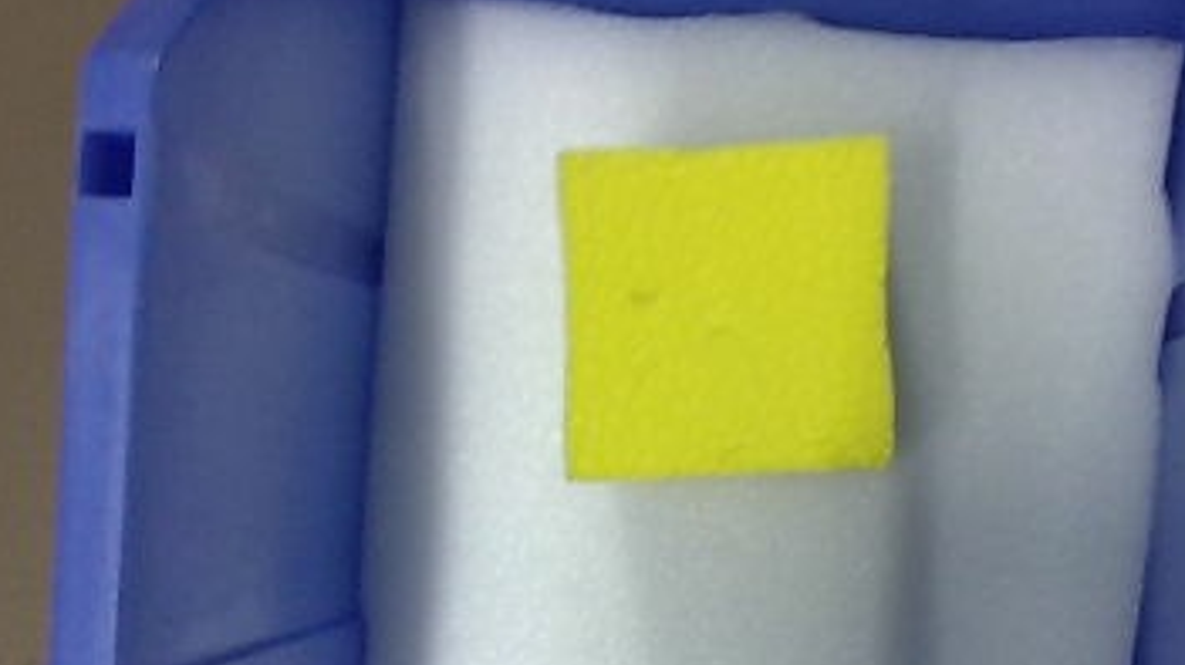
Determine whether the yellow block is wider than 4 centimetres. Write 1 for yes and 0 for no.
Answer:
1
